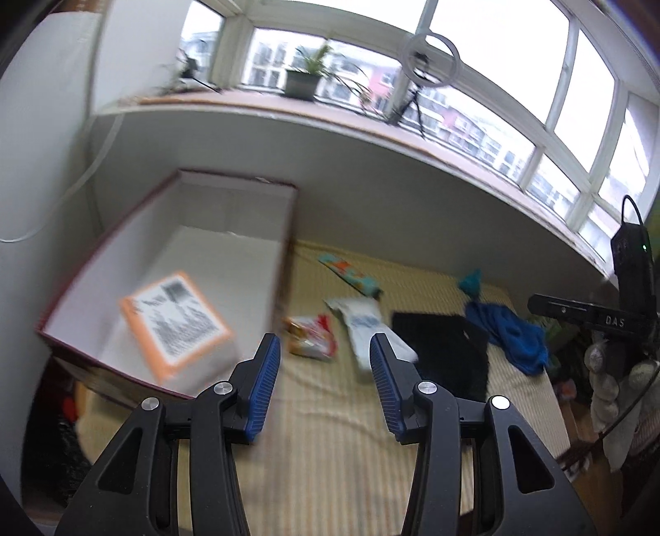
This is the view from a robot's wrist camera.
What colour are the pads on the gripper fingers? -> Blue
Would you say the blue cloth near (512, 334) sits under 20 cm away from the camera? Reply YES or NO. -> NO
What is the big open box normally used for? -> It is used for holding or storing things.
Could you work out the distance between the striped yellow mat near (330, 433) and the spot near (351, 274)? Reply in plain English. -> That's roughly 22.9 cm.
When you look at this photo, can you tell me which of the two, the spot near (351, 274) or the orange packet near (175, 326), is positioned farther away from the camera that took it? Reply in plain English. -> It's the spot near (351, 274).
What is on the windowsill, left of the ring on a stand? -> A potted plant
